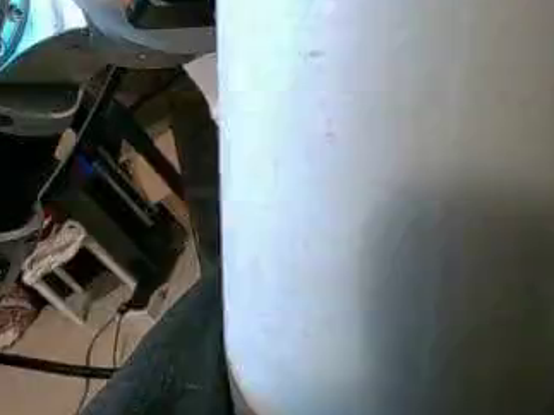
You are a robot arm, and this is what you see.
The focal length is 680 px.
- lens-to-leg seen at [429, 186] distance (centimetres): 5.6
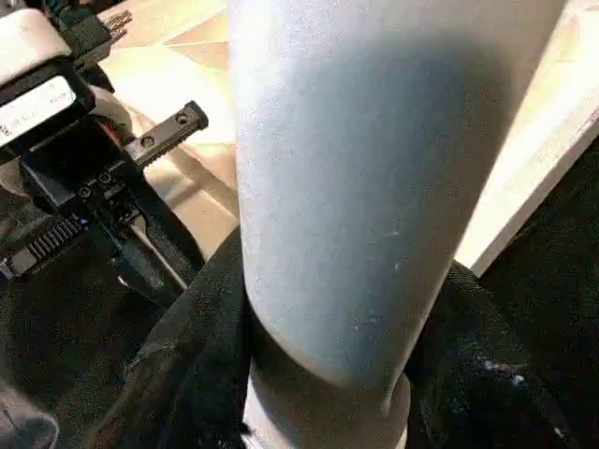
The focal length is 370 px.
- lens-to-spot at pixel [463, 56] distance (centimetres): 4.0
